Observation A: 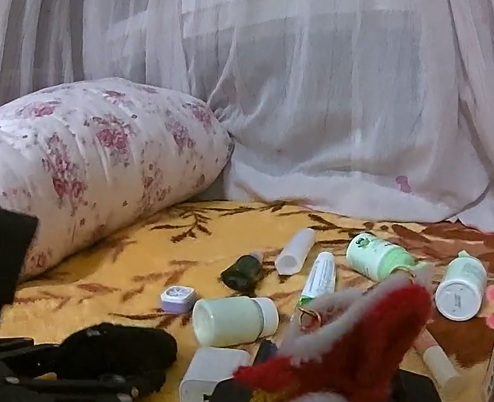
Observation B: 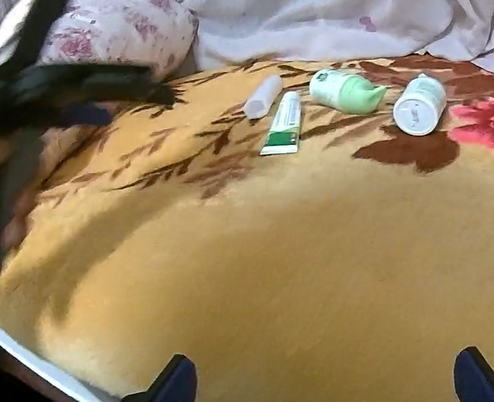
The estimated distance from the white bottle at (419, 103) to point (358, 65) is 0.266 metres.
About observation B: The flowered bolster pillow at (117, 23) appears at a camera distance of 0.593 metres.
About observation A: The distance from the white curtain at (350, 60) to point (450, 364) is 0.553 metres.
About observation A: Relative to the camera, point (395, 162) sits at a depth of 0.605 metres.
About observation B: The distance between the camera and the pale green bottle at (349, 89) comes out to 0.380 metres.
